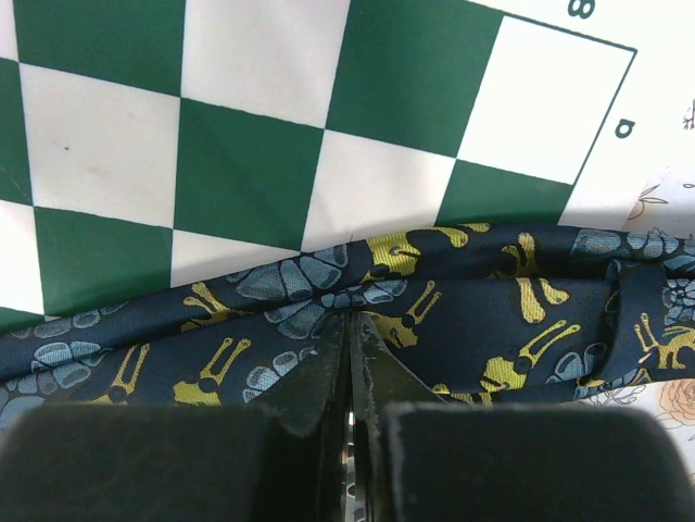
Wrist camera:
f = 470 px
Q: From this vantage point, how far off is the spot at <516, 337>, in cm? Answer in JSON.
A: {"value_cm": 14.0}
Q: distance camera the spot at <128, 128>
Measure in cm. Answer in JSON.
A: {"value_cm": 12.2}
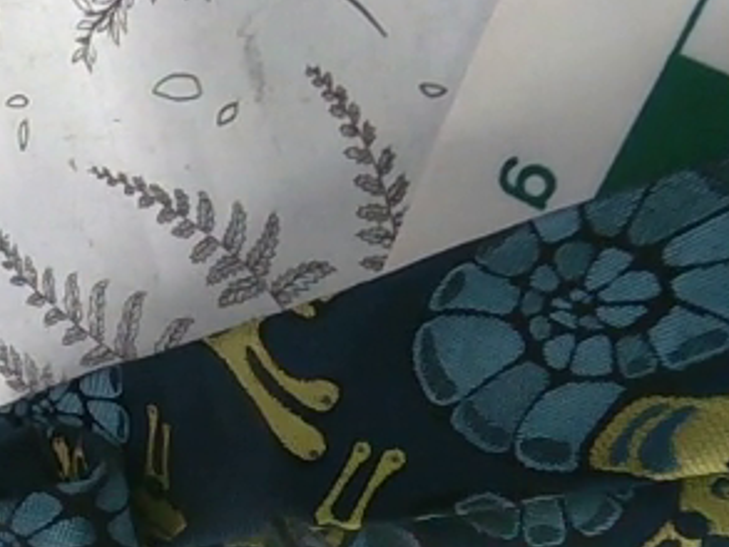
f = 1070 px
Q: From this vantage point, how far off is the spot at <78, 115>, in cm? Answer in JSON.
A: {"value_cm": 16.9}
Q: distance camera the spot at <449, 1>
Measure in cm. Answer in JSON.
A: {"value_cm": 13.7}
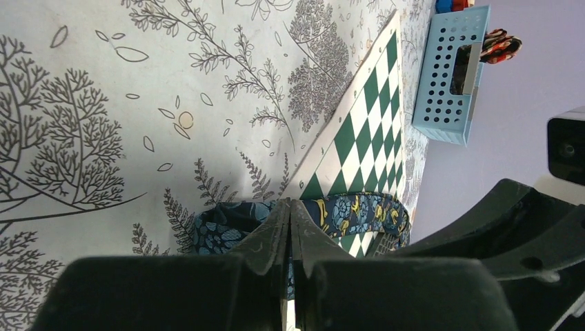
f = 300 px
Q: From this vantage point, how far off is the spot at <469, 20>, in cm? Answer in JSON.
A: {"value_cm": 46.8}
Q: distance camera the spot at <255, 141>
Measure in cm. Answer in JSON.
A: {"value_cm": 16.6}
